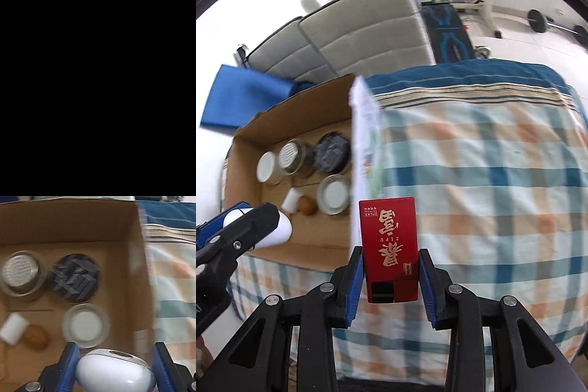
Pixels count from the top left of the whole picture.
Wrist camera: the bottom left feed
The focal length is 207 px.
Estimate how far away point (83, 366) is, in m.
0.099
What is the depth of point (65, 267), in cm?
30.4
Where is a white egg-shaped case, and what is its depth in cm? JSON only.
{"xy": [114, 379], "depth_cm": 9.5}
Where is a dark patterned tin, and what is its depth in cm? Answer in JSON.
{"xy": [75, 280], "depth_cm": 29.9}
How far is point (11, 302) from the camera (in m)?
0.308
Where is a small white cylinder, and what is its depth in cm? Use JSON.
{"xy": [12, 329], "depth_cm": 27.6}
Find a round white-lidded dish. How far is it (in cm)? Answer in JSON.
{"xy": [85, 327], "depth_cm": 28.9}
